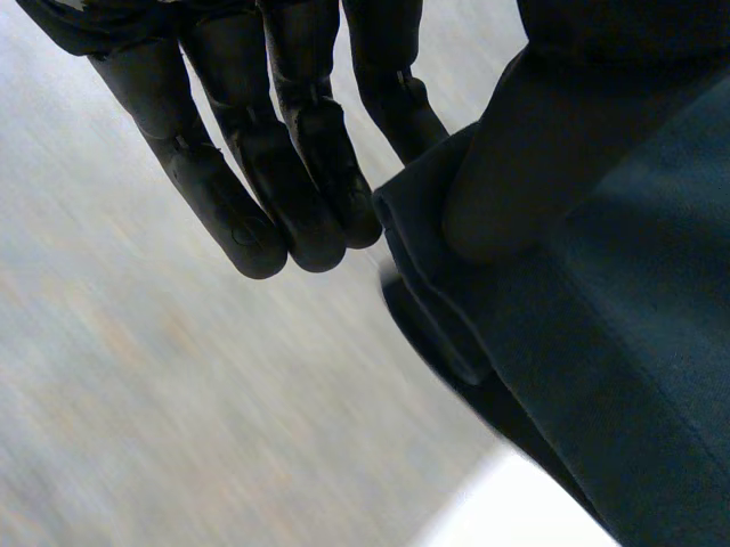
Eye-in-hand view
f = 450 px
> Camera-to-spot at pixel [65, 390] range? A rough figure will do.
The distance from the camera to the spot at pixel [65, 390] is 431mm.
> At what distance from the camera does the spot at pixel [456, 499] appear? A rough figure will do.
Looking through the camera, the spot at pixel [456, 499] is about 553mm away.
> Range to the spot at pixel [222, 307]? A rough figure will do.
Measured from the camera, the spot at pixel [222, 307] is 484mm away.
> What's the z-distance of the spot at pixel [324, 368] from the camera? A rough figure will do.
The spot at pixel [324, 368] is at a depth of 513mm.
